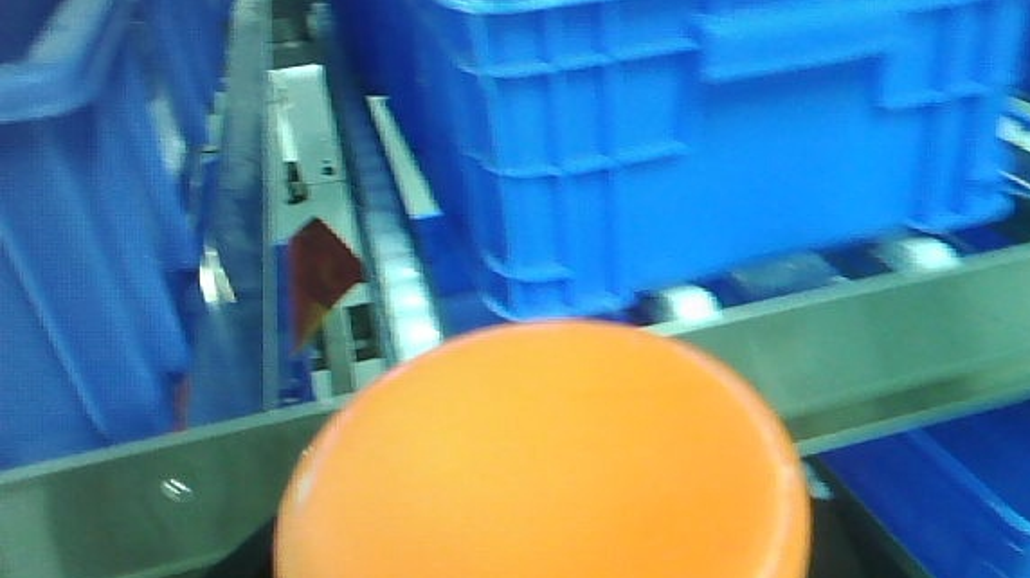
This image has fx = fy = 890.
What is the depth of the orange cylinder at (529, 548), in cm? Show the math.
Actual size ≈ 4.7 cm
Edge pixels: (274, 548), (809, 548)
Apparent size = 809 - 274 = 535 px
Depth = focal length × actual size / apparent size = 890 × 4.7 / 535 = 7.8 cm
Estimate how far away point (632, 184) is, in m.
0.439
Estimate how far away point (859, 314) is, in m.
0.454
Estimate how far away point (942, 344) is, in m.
0.472
